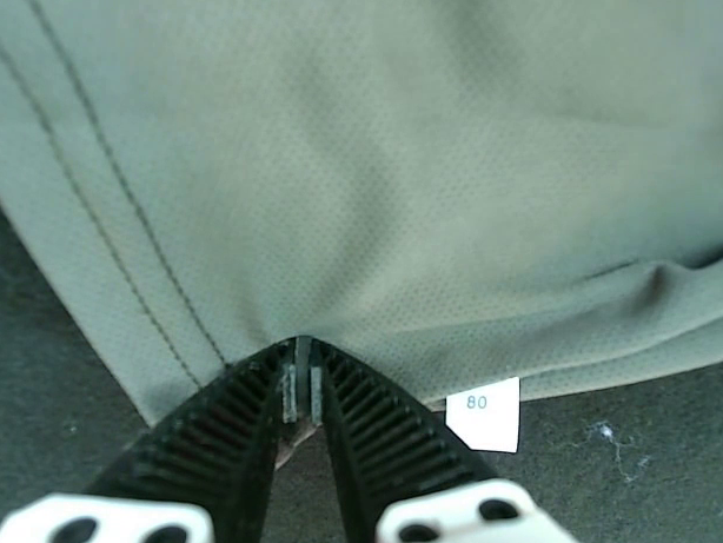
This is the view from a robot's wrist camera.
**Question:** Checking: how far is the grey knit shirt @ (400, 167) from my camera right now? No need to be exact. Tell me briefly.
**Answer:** About 14 centimeters.

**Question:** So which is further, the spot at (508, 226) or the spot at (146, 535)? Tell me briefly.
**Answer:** The spot at (508, 226).

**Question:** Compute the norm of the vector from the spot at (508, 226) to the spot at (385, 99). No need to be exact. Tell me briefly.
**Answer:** approx 5 centimeters

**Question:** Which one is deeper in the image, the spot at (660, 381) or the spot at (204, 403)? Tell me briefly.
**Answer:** The spot at (660, 381), I'd say.

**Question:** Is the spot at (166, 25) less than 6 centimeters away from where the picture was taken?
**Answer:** No.

